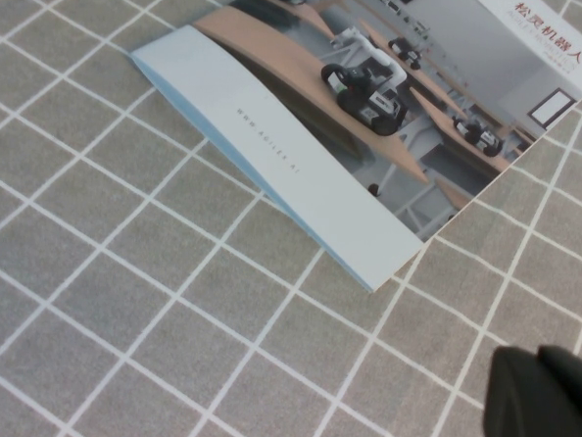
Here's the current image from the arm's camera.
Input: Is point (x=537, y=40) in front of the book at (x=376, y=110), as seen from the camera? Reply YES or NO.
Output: NO.
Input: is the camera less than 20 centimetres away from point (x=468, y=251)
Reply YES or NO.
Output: NO.
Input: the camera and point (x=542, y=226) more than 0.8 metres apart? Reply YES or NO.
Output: NO.
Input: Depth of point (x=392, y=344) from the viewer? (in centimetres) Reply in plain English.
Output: The camera is separated from point (x=392, y=344) by 31.1 centimetres.
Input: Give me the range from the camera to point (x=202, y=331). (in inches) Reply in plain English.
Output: The estimated depth of point (x=202, y=331) from the camera is 11.7 inches.
